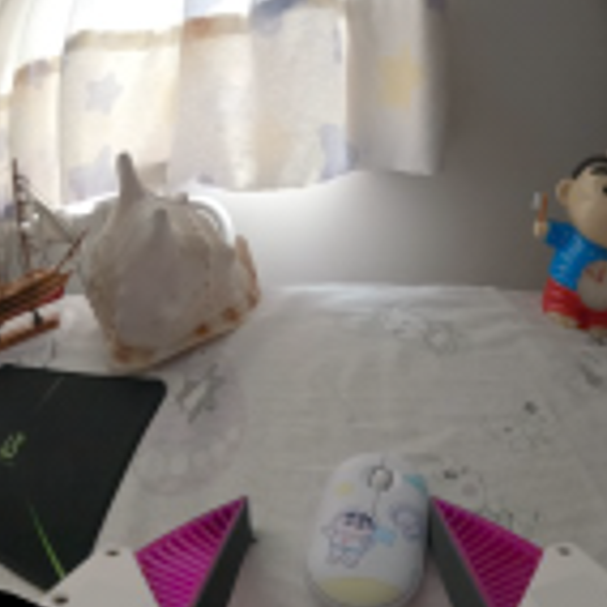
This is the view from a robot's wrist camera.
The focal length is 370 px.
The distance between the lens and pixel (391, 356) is 33.0 centimeters.
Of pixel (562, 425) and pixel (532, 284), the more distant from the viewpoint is pixel (532, 284).
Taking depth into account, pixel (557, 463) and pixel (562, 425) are 4.5 centimeters apart.
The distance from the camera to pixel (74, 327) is 39.7 centimeters.
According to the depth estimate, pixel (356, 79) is 54.1 centimeters from the camera.
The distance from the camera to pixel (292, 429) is 25.1 centimeters.
